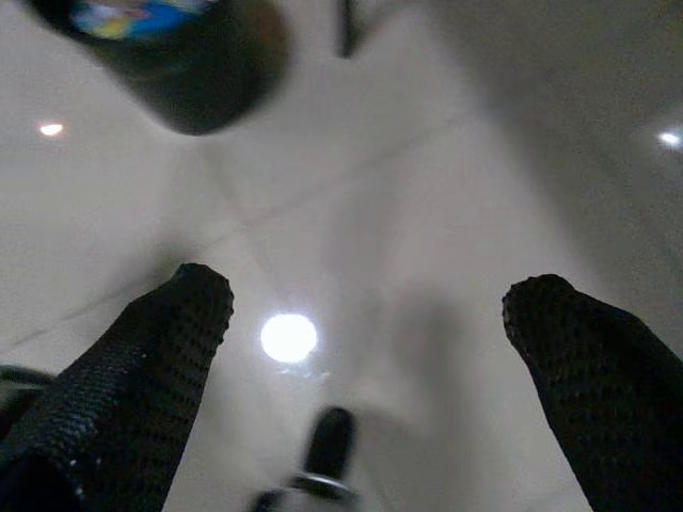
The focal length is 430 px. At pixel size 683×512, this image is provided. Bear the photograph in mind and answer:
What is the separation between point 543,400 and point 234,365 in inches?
24.48

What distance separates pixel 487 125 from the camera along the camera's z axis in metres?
0.854

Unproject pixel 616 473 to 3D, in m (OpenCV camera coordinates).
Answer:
(0.043, 0.035, 0.067)

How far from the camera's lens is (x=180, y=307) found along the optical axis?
0.080 metres

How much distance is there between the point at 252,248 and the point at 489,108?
21.62 inches

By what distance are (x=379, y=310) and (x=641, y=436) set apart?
1.981ft

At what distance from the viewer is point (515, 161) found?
0.845 metres

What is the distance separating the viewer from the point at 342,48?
802 millimetres

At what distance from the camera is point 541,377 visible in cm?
8.7

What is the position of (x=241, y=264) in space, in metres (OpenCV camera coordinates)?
(-0.159, 0.021, 0.685)

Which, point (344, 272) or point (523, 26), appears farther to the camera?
point (523, 26)

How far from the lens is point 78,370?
6.5cm

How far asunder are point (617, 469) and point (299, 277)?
619 millimetres

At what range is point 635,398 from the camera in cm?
6.5

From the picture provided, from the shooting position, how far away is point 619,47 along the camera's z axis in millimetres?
907

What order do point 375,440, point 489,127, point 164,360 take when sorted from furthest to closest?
point 489,127 → point 375,440 → point 164,360

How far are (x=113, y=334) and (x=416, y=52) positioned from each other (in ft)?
2.953

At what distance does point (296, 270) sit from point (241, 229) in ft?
0.366

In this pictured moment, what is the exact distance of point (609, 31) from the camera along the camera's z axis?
910 millimetres

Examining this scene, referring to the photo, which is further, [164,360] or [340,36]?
[340,36]

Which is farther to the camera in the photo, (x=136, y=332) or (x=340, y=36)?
(x=340, y=36)

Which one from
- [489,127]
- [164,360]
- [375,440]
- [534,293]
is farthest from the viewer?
[489,127]

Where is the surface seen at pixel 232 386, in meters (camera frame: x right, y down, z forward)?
(-0.165, 0.205, 0.650)
